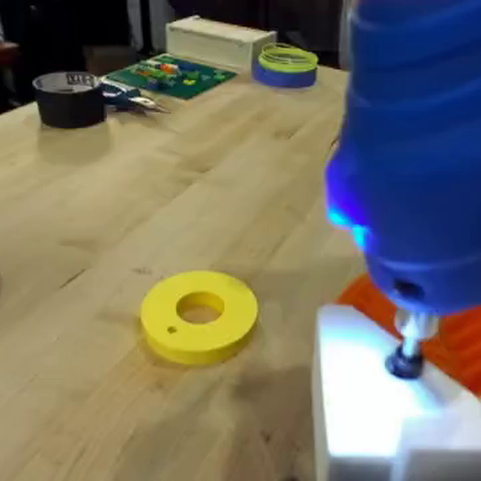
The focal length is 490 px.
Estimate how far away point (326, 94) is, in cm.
85.6
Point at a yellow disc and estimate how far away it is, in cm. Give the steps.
Location: (187, 342)
Edge pixels: (140, 317), (255, 317)
Apparent span = 255 − 140 = 115 px
True span ≈ 8.5 cm
Depth = focal length × true span / apparent span = 490 × 8.5 / 115 = 36.2 cm
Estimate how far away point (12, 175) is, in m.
0.536
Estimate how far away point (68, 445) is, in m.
0.292
